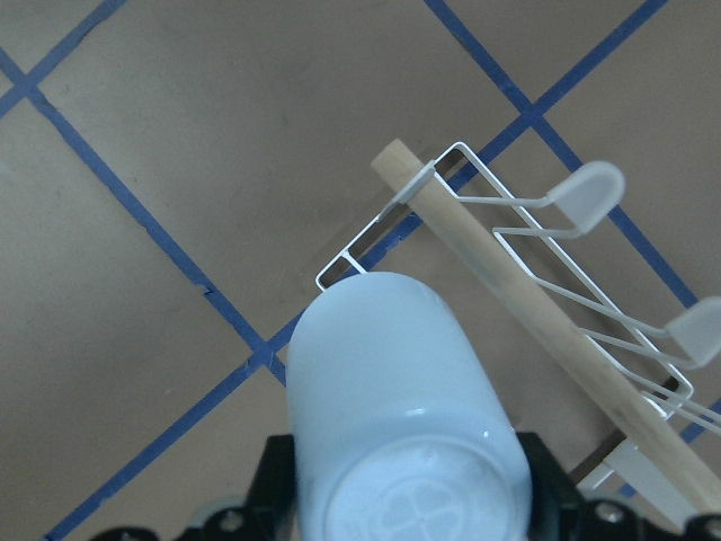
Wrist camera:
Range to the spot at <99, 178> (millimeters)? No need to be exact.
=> 350 mm
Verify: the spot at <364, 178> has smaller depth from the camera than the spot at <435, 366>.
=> no
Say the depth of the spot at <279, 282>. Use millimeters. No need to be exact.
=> 353 mm
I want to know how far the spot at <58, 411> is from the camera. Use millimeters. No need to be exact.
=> 355 mm
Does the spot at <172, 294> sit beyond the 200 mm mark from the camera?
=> yes
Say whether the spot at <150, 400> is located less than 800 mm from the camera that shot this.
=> yes
